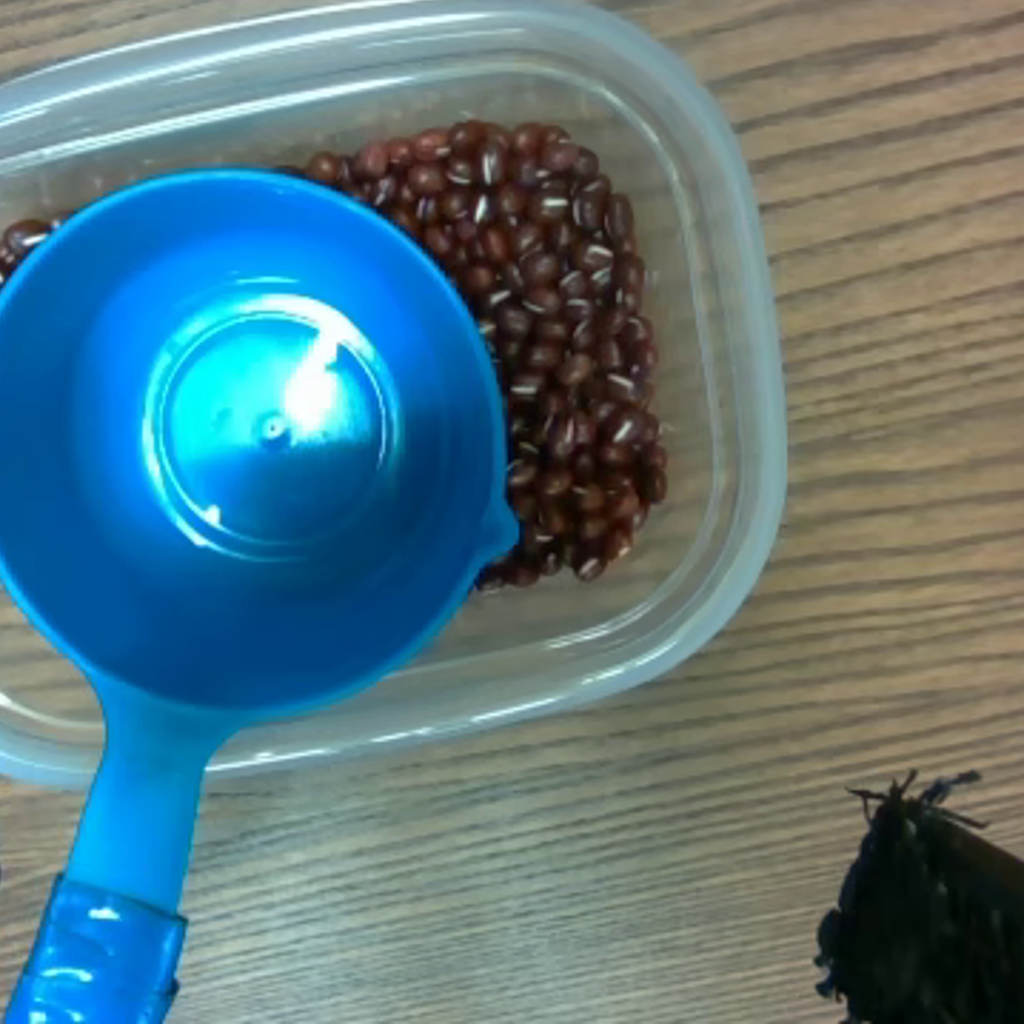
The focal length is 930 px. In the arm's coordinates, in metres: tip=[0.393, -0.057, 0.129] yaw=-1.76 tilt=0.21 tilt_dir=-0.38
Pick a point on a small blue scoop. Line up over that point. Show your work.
Small blue scoop: pixel (223, 392)
Spot straight below the gripper: (401, 644)
Error right in the image ≈ -0.034 m
Error up in the image ≈ 0.036 m
Image right, in the arm's axes = (cos(yaw), sin(yaw)) = (cos(-1.76), sin(-1.76)) = (-0.188, -0.982)
Image up, in the arm's axes = (-sin(yaw), cos(yaw)) = (0.982, -0.188)
Move = error right · image right + error up · image up = -0.034 · (-0.188, -0.982) + 0.036 · (0.982, -0.188) = (0.042, 0.027) m
Target = tip + move = (0.393, -0.057) + (0.042, 0.027) = (0.435, -0.030) m
Distance to move = √(0.042² + 0.027²) = 0.050 m
Lined up before moving (within 0.02 m)? 0.050 ≥ 0.02, so no
